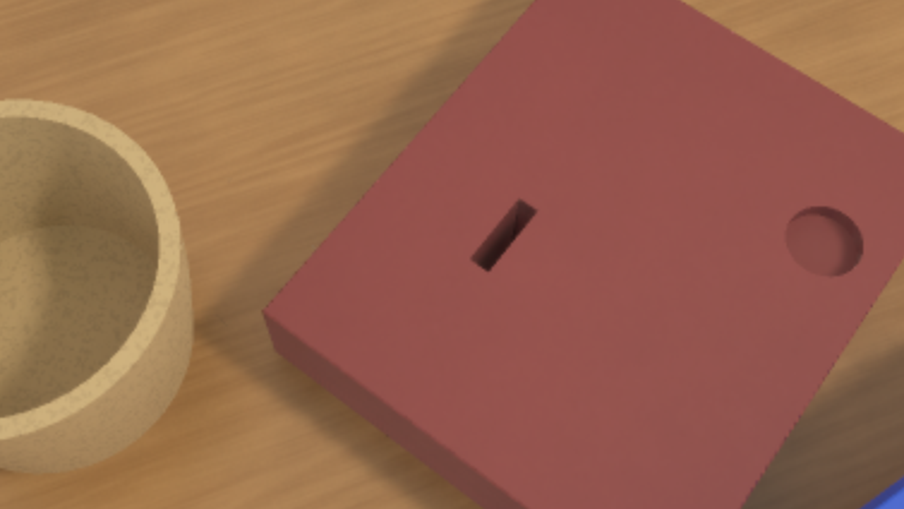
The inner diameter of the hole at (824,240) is 2.0 centimetres.
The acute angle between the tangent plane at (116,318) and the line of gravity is 90°.
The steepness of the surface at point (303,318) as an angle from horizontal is 1°.
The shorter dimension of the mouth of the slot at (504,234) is 0.6 centimetres.
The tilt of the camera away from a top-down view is 24°.
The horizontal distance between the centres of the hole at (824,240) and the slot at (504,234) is 8.3 centimetres.
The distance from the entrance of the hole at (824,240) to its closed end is 0.5 centimetres.
